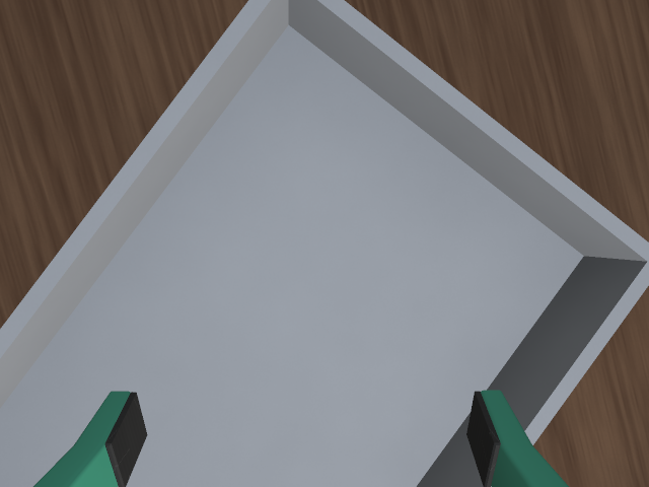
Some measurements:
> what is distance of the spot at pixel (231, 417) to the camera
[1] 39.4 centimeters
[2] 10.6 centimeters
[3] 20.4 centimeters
[3] 20.4 centimeters
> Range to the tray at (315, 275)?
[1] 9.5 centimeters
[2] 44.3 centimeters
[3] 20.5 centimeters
[3] 20.5 centimeters
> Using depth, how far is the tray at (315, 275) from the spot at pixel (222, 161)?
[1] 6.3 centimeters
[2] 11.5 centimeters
[1] 6.3 centimeters
